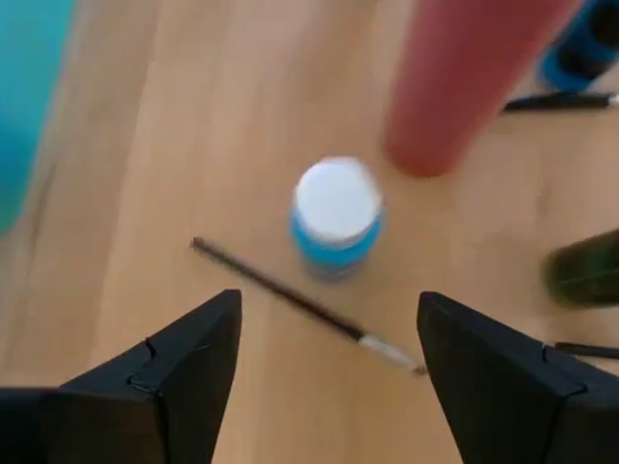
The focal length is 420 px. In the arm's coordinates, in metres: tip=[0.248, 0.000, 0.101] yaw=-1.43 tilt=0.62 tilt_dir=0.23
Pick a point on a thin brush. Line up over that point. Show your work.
Thin brush: at (299, 303)
Spot straight below the gripper: (324, 330)
Error right in the picture ≈ -0.013 m
Error up in the picture ≈ 0.014 m
Picture right, in the arm's axes = (cos(yaw), sin(yaw)) = (cos(-1.43), sin(-1.43)) = (0.140, -0.990)
Picture up, in the arm's axes = (-sin(yaw), cos(yaw)) = (0.990, 0.140)
Move = error right × picture right + error up × picture up = -0.013 × (0.140, -0.990) + 0.014 × (0.990, 0.140) = (0.012, 0.015) m
Goal = tip + move = (0.248, 0.000) + (0.012, 0.015) = (0.260, 0.015) m
Length of the move = √(0.012² + 0.015²) = 0.019 m
Already lined up (within 0.02 m)? 0.019 < 0.02, so yes
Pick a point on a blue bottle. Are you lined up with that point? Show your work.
Blue bottle: at (334, 214)
Spot straight below the gripper: (324, 330)
Error right in the picture ≈ 0.002 m
Error up in the picture ≈ 0.031 m
Picture right, in the arm's axes = (cos(yaw), sin(yaw)) = (cos(-1.43), sin(-1.43)) = (0.140, -0.990)
Picture up, in the arm's axes = (-sin(yaw), cos(yaw)) = (0.990, 0.140)
Move = error right × picture right + error up × picture up = 0.002 × (0.140, -0.990) + 0.031 × (0.990, 0.140) = (0.031, 0.002) m
Goal = tip + move = (0.248, 0.000) + (0.031, 0.002) = (0.279, 0.002) m
Length of the move = √(0.031² + 0.002²) = 0.031 m
Lined up (within 0.02 m)? 0.031 ≥ 0.02, so no
